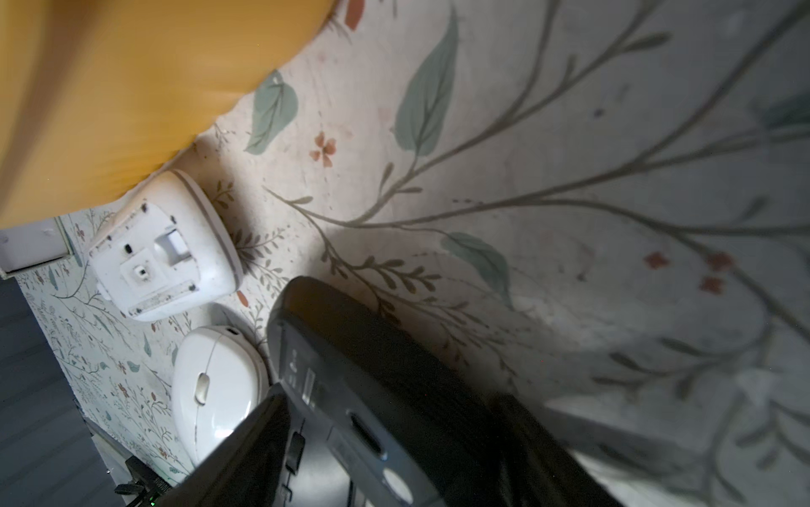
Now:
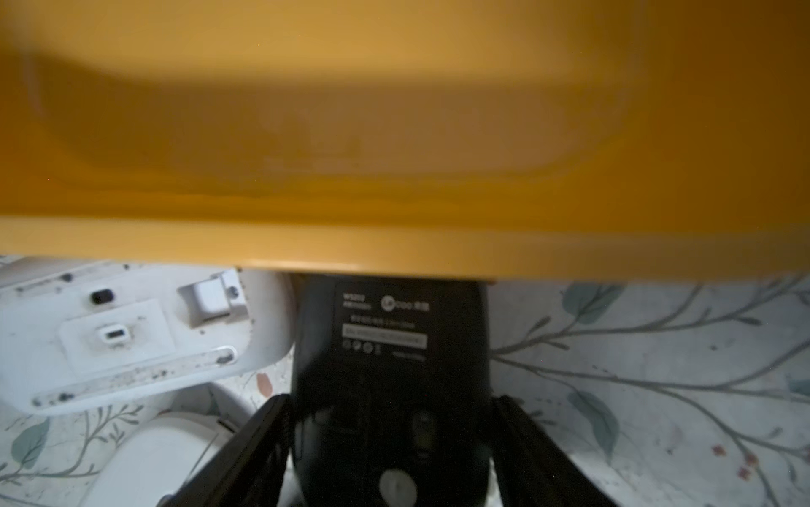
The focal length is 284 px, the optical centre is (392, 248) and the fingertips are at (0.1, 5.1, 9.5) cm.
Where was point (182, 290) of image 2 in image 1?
[158, 240]
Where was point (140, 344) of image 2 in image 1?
[153, 278]
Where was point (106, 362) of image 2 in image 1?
[145, 289]
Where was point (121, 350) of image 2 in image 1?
[148, 282]
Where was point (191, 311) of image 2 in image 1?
[170, 254]
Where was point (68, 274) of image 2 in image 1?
[108, 235]
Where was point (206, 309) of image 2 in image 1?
[178, 252]
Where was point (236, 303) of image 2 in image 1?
[186, 247]
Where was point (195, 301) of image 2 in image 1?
[172, 247]
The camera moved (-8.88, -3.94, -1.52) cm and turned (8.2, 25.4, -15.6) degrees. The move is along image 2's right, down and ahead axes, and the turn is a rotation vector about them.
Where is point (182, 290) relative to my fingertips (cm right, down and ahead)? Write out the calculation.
Same point in image 1: (158, 240)
Lens distortion: small
With the camera's turn undone = (158, 240) rotated by (-8.2, -25.4, 15.6) degrees = (-183, 154)
Parallax in x = -183 - 182 = -365 px
Pixels from centre = -183 - 392 = -575 px
Depth = (focal length * move right - pixels from centre * move ahead) / parallax = (284 * (-8.88) - (-575) * (-1.52)) / (-365) = (-2521.92 - 874) / (-365) = -3395.92 / (-365) = 9.3 cm
Right of the camera = (x - centre x) * depth / focal length = (182 - 392) * 9.3 / 284 = -6.9 cm
Down from the camera = (y - centre y) * depth / focal length = (290 - 248) * 9.3 / 284 = 1.4 cm
Offset = (right, down, depth) - fingertips = (-6.9, 1.4, 9.3) - (0.1, 5.1, 9.5) = (-7.0, -3.7, -0.2) cm
Between the fingers? no
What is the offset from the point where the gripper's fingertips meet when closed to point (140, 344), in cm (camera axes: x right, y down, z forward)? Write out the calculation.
Same point in image 1: (153, 278)
Lens distortion: small
With the camera's turn undone = (153, 278) rotated by (-8.2, -25.4, 15.6) degrees = (-244, 213)
Parallax in x = -244 - 140 = -384 px
Pixels from centre = -244 - 392 = -636 px
Depth = (focal length * move right - pixels from centre * move ahead) / parallax = (284 * (-8.88) - (-636) * (-1.52)) / (-384) = (-2521.92 - 966.72) / (-384) = -3488.64 / (-384) = 9.1 cm
Right of the camera ≈ -8.1 cm
Down from the camera ≈ 2.9 cm
Offset = (right, down, depth) - fingertips = (-8.1, 2.9, 9.1) - (0.1, 5.1, 9.5) = (-8.2, -2.2, -0.4) cm
Between the fingers? no
